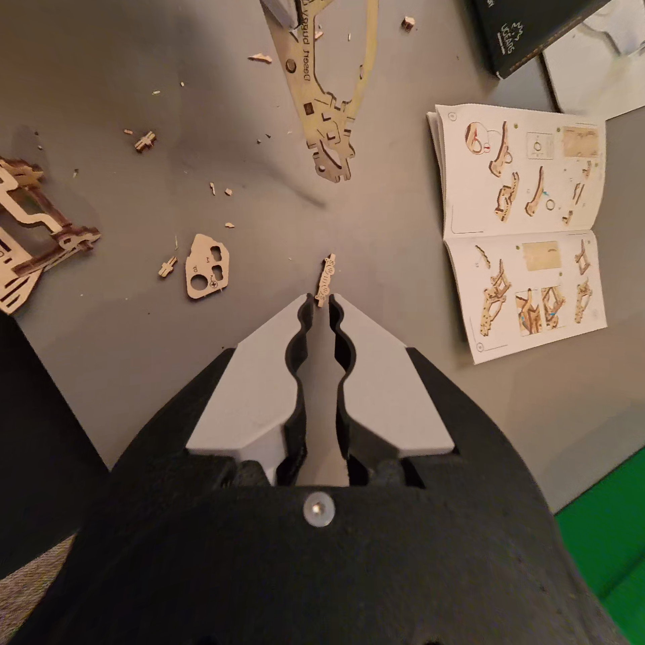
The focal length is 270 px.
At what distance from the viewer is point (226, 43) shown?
0.145 meters

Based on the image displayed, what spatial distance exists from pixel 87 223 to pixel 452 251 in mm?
208

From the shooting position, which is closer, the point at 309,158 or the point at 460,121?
the point at 309,158

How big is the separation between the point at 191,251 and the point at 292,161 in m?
0.078

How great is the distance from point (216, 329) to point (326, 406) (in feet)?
0.252

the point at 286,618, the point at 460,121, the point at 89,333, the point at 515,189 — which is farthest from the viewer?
the point at 515,189

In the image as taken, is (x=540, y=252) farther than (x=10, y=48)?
Yes

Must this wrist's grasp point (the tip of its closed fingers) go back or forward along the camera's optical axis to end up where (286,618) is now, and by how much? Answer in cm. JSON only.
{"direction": "back", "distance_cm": 11.4}

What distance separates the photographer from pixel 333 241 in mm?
164

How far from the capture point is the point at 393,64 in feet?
0.585

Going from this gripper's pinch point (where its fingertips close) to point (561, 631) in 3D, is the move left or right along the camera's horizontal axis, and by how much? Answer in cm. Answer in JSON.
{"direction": "right", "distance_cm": 3.2}

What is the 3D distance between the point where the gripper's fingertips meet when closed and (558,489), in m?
0.257

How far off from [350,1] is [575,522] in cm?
39.7

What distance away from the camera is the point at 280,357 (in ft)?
0.294

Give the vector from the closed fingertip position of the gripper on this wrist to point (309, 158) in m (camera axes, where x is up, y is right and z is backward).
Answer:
(0.082, -0.008, -0.007)

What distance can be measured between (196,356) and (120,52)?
0.494 feet

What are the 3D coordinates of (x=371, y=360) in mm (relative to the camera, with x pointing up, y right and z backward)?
(-13, 16, -89)

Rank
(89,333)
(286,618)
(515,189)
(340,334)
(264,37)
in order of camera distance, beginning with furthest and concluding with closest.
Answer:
(515,189), (264,37), (89,333), (340,334), (286,618)

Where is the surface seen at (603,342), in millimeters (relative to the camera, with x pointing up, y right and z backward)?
(-18, 254, -245)

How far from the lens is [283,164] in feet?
0.506

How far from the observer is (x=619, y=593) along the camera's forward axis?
0.513ft

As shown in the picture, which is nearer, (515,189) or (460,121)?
(460,121)

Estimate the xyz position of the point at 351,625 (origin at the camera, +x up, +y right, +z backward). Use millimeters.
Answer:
(-42, 4, -38)

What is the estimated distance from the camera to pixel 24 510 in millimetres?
135

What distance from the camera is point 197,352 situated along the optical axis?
13.9cm

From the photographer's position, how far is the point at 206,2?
0.142m

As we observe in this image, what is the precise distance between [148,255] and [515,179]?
0.247 meters
